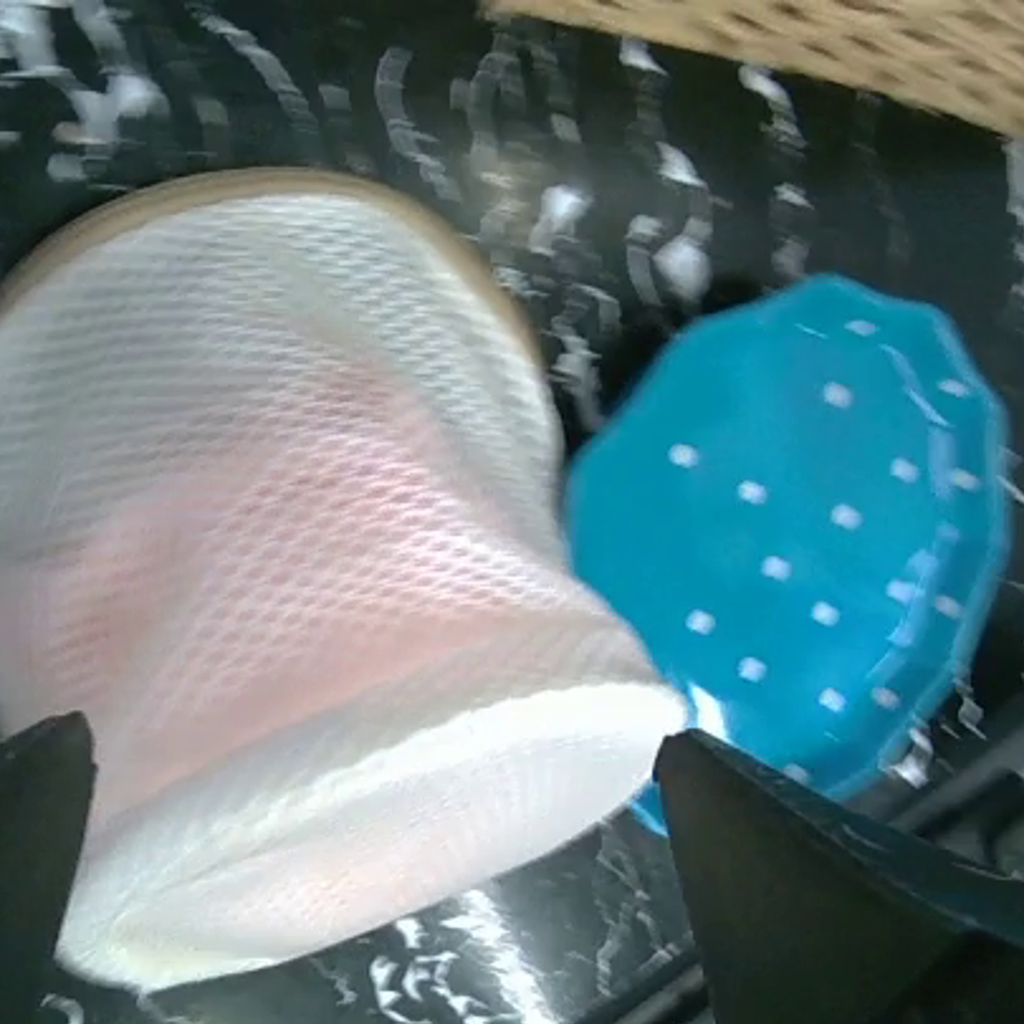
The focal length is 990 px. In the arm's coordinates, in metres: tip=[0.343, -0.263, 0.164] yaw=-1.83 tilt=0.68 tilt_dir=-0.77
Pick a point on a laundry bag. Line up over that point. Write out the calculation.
Laundry bag: pixel (233, 491)
Where the gripper would land: (300, 657)
Offset right in the image ≈ -0.005 m
Offset up in the image ≈ 0.027 m
Image right, in the arm's axes = (cos(yaw), sin(yaw)) = (cos(-1.83), sin(-1.83)) = (-0.256, -0.967)
Image up, in the arm's axes = (-sin(yaw), cos(yaw)) = (0.967, -0.256)
Move = offset right × image right + offset up × image up = -0.005 × (-0.256, -0.967) + 0.027 × (0.967, -0.256) = (0.027, -0.002) m
Goal = tip + move = (0.343, -0.263) + (0.027, -0.002) = (0.370, -0.265) m
Distance to move = √(0.027² + (-0.002)²) = 0.027 m
Already lined up (within 0.02 m)? 0.027 ≥ 0.02, so no
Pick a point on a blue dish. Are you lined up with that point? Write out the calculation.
Blue dish: pixel (785, 506)
Where the gripper would land: (300, 657)
Offset right in the image ≈ 0.203 m
Offset up in the image ≈ 0.001 m
Image right, in the arm's axes = (cos(yaw), sin(yaw)) = (cos(-1.83), sin(-1.83)) = (-0.256, -0.967)
Image up, in the arm's axes = (-sin(yaw), cos(yaw)) = (0.967, -0.256)
Move = offset right × image right + offset up × image up = 0.203 × (-0.256, -0.967) + 0.001 × (0.967, -0.256) = (-0.051, -0.197) m
Goal = tip + move = (0.343, -0.263) + (-0.051, -0.197) = (0.292, -0.460) m
Distance to move = √((-0.051)² + (-0.197)²) = 0.203 m
Lined up (within 0.02 m)? 0.203 ≥ 0.02, so no
